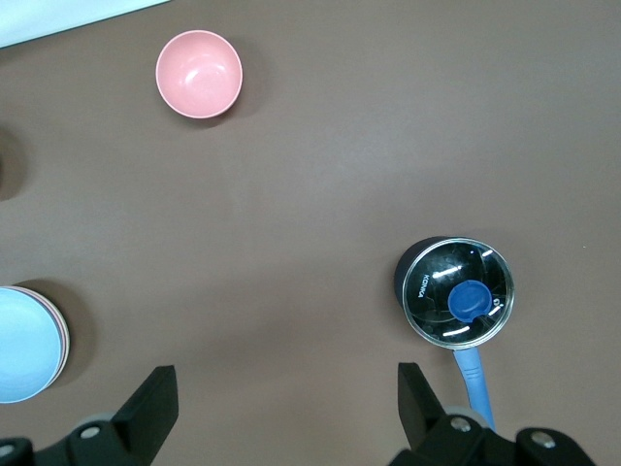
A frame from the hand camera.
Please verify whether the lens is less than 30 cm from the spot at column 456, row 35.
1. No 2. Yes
1.
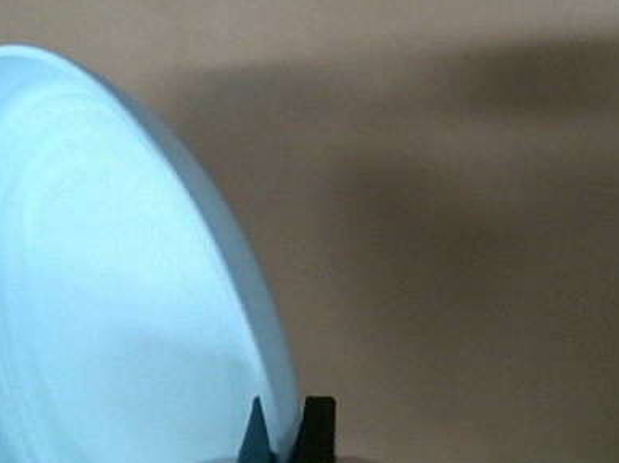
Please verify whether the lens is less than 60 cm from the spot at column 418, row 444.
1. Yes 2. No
1.
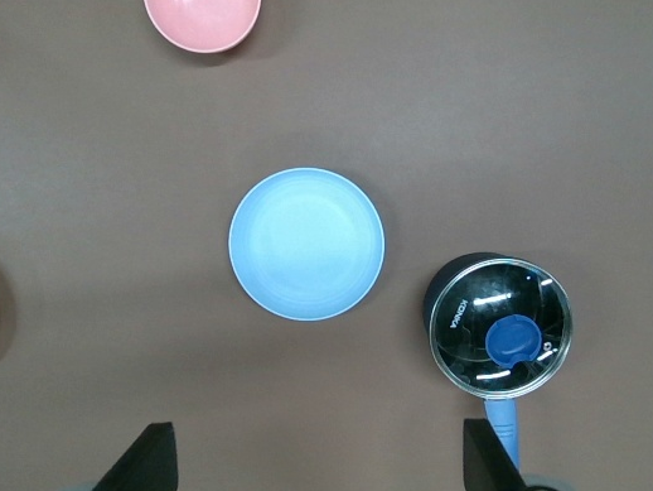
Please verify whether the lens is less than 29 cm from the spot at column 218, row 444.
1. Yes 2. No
2.
